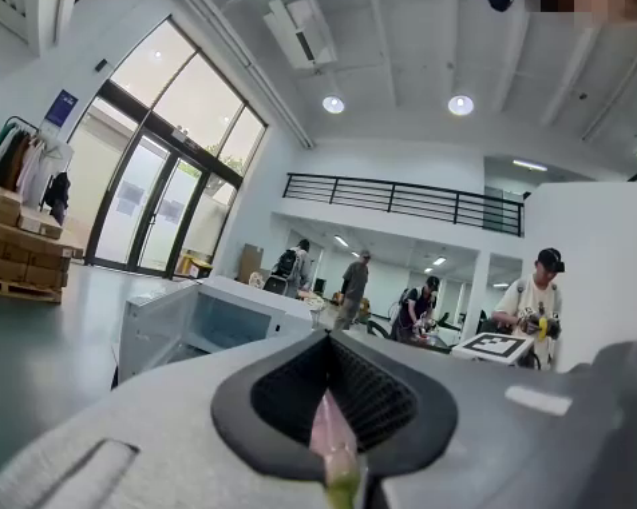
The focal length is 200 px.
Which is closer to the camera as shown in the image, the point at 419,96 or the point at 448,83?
the point at 448,83

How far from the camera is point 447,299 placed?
509.0cm

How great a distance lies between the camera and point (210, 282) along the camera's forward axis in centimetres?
71.8

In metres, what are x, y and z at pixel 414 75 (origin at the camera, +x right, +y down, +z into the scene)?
(2.070, -3.908, 3.156)

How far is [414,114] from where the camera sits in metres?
4.19

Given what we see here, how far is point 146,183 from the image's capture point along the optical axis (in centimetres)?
276.3

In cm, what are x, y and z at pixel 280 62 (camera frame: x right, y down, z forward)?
(-98.0, -451.4, 353.9)

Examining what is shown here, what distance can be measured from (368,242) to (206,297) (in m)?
4.66

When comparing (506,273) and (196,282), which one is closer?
(196,282)

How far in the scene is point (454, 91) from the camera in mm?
3169

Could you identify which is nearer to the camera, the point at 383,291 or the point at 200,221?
the point at 200,221

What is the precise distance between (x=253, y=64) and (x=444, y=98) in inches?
170.39

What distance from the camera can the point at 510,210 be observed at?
3.29m

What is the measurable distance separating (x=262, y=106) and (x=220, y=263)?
3.77 meters

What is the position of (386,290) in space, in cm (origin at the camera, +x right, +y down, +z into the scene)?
(191.8, 105.8, 558.7)

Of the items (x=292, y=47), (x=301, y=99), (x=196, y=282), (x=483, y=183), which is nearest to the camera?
(x=196, y=282)

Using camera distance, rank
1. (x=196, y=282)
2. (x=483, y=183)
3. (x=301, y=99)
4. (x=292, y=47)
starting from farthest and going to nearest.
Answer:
(x=301, y=99) > (x=483, y=183) > (x=292, y=47) > (x=196, y=282)

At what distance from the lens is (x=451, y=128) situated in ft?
12.43

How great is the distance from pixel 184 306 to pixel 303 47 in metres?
4.13

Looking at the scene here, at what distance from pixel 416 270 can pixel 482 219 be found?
7.819ft

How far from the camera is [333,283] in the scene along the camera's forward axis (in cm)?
603.2

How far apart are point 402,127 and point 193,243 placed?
220.64 inches

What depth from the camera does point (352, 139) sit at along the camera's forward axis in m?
4.81
